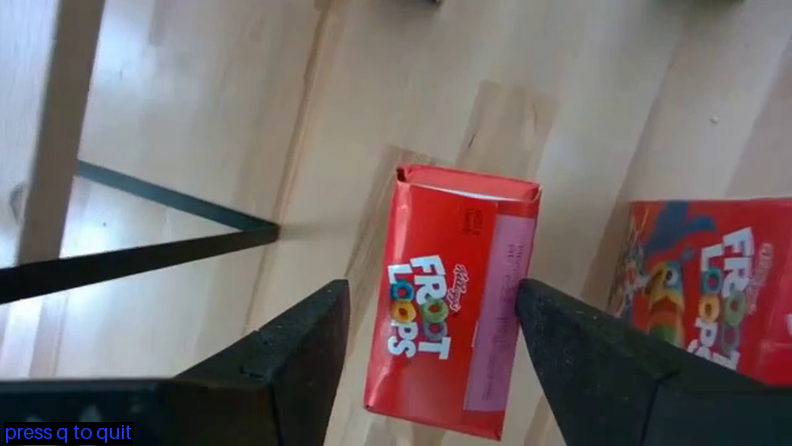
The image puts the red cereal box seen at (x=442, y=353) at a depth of 0.108 m.
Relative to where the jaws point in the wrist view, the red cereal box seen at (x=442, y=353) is 0.014 m down.
